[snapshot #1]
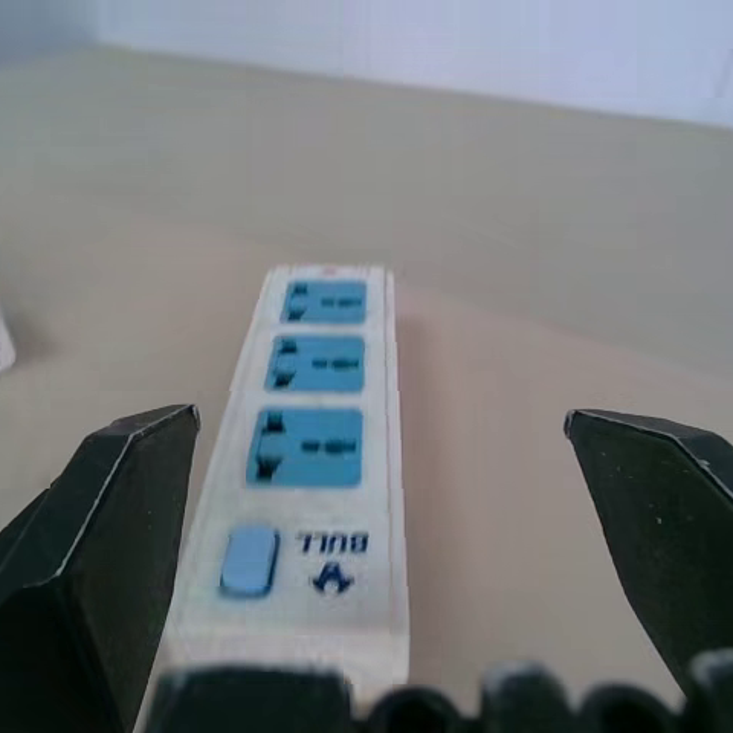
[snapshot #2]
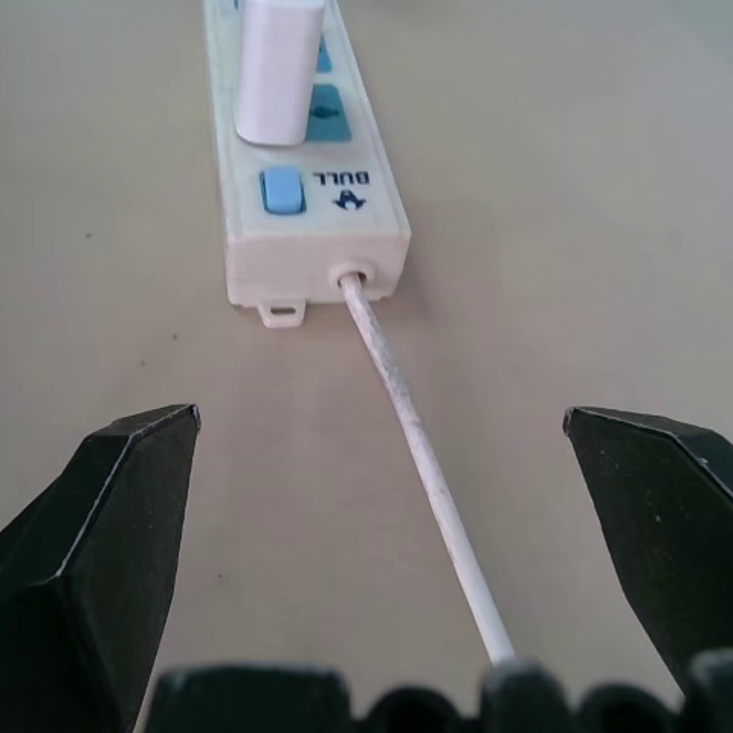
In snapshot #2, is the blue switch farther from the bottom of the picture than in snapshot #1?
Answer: yes
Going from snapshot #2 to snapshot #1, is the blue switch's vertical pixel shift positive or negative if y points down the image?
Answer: positive
